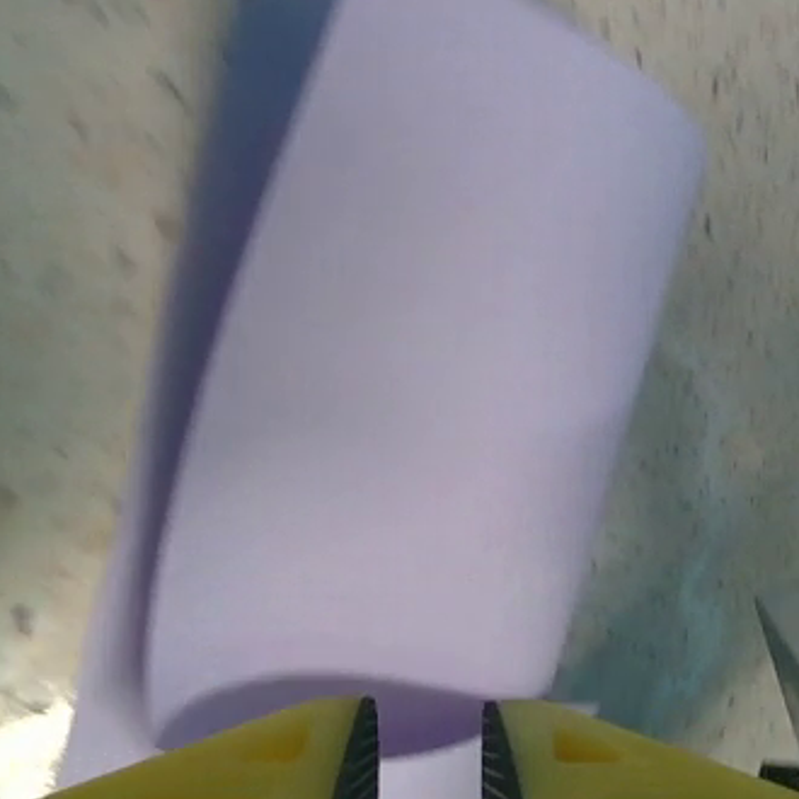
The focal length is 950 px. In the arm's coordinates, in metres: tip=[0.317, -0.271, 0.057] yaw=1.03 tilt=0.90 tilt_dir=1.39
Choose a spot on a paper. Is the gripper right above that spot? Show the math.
Paper: pixel (337, 410)
Where the gripper would land: (163, 617)
Gap right in the image ≈ 0.028 m
Gap up in the image ≈ 0.024 m
Image right, in the arm's axes = (cos(yaw), sin(yaw)) = (cos(1.03), sin(1.03)) = (0.515, 0.857)
Image up, in the arm's axes = (-sin(yaw), cos(yaw)) = (-0.857, 0.515)
Move = gap right * image right + gap up * image up = 0.028 * (0.515, 0.857) + 0.024 * (-0.857, 0.515) = (-0.006, 0.036) m
Goal = tip + move = (0.317, -0.271) + (-0.006, 0.036) = (0.311, -0.235) m
Distance to move = sqrt((-0.006)^2 + 0.036^2) = 0.036 m
Lined up (within 0.02 m)? 0.036 >= 0.02, so no
